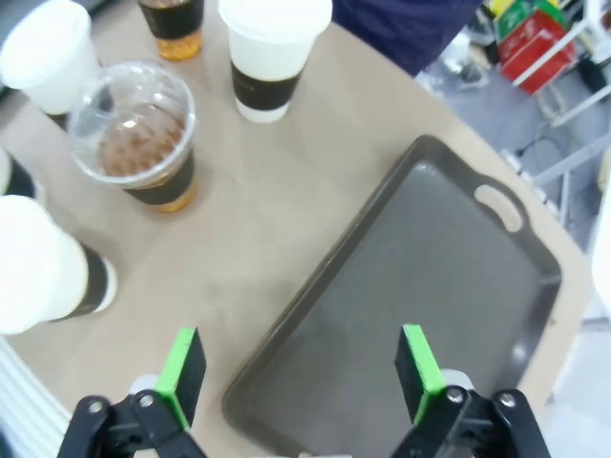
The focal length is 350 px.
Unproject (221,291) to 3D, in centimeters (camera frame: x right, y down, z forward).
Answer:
(-8.4, 5.3, 33.3)

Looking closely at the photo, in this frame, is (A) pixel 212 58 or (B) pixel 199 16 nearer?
(B) pixel 199 16

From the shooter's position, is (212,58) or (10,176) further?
(212,58)

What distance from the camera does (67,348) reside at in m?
0.290

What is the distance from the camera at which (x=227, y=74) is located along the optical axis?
1.247ft

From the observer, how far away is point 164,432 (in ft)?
0.251

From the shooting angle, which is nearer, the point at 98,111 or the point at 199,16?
the point at 98,111

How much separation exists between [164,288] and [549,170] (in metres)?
1.821

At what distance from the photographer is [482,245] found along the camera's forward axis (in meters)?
0.398

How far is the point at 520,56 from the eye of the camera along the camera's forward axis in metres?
1.608

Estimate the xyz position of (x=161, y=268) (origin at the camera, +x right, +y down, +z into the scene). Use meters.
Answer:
(-0.145, 0.030, 0.326)

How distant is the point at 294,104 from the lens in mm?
387

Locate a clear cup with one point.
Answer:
(138,134)

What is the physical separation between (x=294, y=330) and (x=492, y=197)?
30.7cm

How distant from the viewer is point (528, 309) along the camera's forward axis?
0.397 m

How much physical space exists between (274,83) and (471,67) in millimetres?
1826

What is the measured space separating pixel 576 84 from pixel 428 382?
10.524 ft

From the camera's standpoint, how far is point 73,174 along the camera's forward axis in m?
0.324
